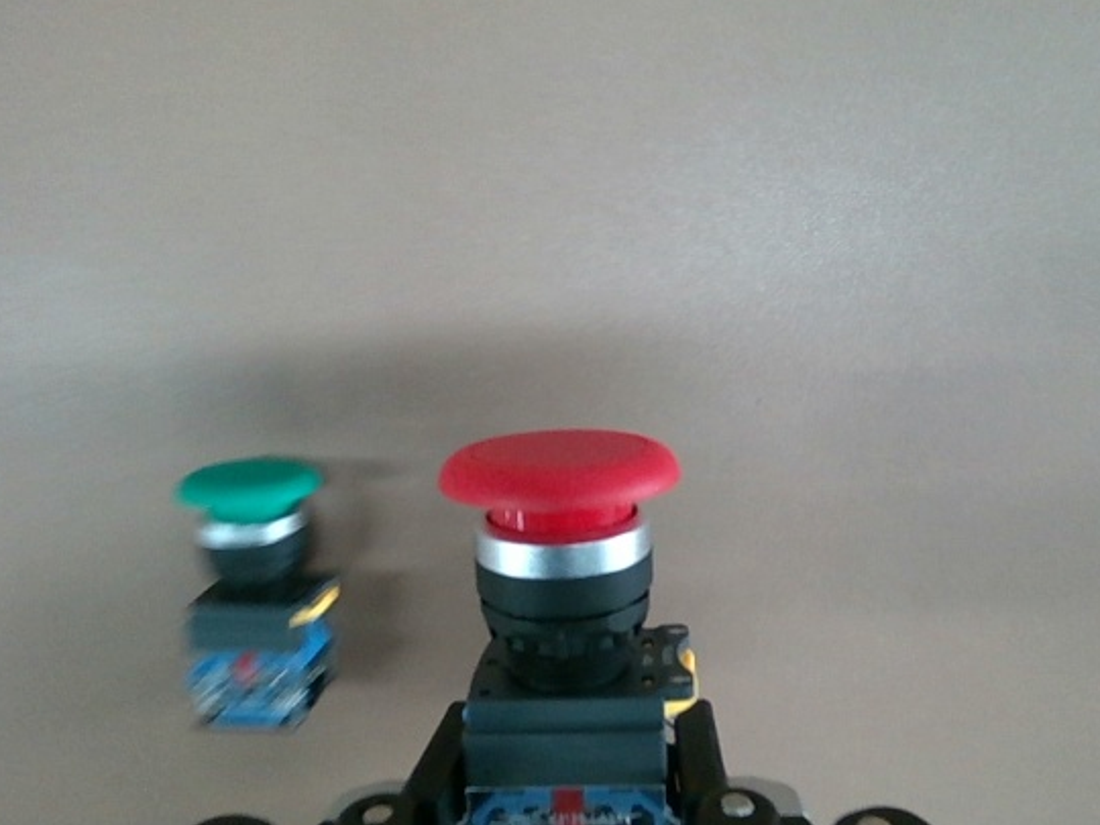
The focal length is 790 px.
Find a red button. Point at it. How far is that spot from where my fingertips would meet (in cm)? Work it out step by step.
Where the fingertips would meet: pixel (578, 740), depth ≈ 16.4 cm
Red button: pixel (551, 485), depth ≈ 12.7 cm
Ahead = object depth - fingertip depth = 12.7 - 16.4 = -3.7 cm
Right of the fingertips ≈ -0.2 cm
Down from the fingertips ≈ -5.5 cm
Distance = √(ahead² + right² + down²) = √((-3.7)² + (-0.2)² + (-5.5)²) = 6.6 cm
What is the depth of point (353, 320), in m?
0.249
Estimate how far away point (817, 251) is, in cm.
24.6
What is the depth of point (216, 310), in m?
0.248
